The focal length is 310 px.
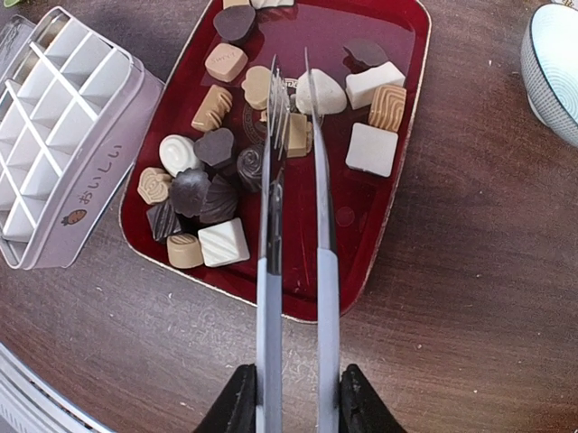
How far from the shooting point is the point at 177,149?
0.190 meters

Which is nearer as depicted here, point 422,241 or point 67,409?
point 422,241

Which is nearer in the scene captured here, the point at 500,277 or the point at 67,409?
the point at 500,277

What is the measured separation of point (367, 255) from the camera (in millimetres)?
171

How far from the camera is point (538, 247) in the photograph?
16.9cm

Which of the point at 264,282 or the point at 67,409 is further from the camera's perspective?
the point at 67,409

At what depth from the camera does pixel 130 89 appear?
0.533ft

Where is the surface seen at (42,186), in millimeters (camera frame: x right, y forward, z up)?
(-193, 181, 22)

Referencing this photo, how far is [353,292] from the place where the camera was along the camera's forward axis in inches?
6.60

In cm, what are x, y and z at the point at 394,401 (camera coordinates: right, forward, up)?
(6.9, 17.3, -12.7)

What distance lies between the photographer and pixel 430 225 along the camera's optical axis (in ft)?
0.597

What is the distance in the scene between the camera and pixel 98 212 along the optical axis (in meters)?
0.208

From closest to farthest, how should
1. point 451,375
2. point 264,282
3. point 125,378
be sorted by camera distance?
point 264,282, point 451,375, point 125,378

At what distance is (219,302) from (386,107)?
161 mm

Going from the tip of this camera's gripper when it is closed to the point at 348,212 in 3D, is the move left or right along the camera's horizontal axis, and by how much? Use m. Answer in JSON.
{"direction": "right", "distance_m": 0.032}

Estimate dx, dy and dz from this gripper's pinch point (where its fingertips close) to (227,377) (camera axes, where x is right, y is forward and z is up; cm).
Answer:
(-4.7, 9.7, -5.9)

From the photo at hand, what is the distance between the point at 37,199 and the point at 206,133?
5.79 inches

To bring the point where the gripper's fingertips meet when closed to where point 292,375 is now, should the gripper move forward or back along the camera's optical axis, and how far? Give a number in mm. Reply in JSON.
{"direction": "forward", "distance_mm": 92}

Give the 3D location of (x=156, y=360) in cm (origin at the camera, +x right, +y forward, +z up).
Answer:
(-10.2, 19.7, -11.0)

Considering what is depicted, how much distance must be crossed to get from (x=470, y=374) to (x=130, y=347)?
25.2cm

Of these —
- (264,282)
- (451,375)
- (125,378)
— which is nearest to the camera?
(264,282)

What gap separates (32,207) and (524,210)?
0.356 m

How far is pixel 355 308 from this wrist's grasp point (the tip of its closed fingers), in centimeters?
9.9

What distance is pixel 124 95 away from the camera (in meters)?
0.160

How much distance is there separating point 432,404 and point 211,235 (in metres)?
0.188

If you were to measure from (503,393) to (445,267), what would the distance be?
11.6cm

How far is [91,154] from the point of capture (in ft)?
0.552
